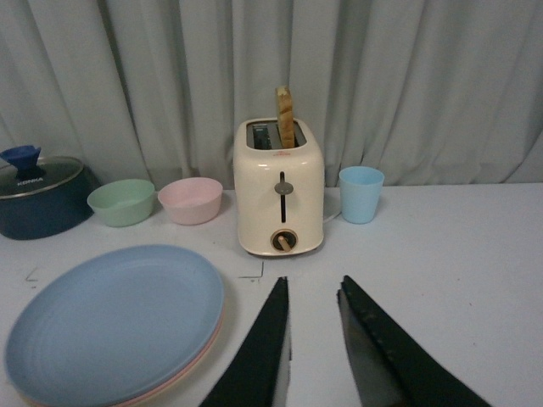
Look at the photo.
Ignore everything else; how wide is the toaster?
13 cm
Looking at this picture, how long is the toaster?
20 cm
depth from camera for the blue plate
41 cm
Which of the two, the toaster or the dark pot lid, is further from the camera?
the dark pot lid
